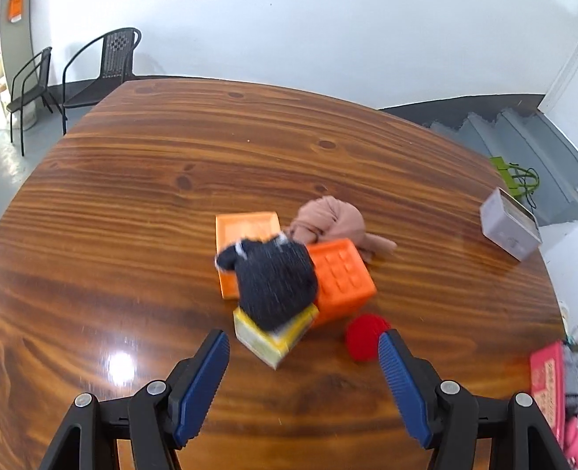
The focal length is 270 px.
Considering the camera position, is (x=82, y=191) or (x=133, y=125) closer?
(x=82, y=191)

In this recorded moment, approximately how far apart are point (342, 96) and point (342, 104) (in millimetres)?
1278

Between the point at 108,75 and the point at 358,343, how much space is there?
6.524 feet

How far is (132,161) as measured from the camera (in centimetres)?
33.0

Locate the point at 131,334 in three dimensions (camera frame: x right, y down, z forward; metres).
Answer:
(-0.141, 0.083, 0.199)

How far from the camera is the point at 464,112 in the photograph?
4.697ft

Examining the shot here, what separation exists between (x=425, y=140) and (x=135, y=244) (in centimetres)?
56.4

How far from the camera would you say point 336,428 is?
178 millimetres

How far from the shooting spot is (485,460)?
0.152 metres

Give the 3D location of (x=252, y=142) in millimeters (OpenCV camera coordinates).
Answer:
(-55, -139, 386)

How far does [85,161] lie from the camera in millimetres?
320

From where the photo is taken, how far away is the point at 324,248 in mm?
222

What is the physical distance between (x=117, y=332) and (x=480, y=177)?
2.247 feet

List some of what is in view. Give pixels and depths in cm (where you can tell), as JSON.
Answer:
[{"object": "orange tray", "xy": [246, 234]}, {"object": "yellow box", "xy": [275, 333], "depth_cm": 17.2}, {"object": "tan cloth", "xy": [332, 221], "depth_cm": 25.0}, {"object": "red pompom", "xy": [366, 336], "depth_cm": 20.0}, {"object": "orange cube", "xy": [343, 276], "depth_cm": 21.2}]

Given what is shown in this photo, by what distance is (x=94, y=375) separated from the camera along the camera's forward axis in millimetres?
168

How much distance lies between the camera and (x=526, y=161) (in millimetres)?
1057

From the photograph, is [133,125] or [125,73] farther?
[125,73]

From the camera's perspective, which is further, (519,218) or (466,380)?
(519,218)
